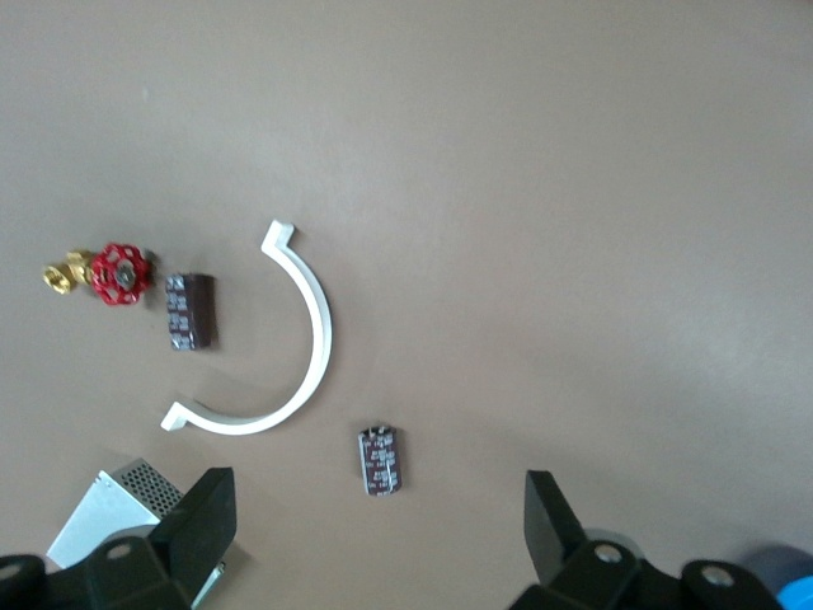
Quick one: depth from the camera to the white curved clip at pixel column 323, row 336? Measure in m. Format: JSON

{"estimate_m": 0.387}

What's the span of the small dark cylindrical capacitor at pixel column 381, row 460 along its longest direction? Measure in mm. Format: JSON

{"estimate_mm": 53}

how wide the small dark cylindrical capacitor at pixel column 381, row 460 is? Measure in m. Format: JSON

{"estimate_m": 0.029}

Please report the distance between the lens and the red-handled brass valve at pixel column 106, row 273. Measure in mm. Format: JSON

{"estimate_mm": 382}

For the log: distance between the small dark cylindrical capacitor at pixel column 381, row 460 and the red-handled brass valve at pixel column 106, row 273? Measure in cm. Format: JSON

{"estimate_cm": 26.0}

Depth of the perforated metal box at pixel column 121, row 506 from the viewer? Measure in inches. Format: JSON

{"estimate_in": 15.8}

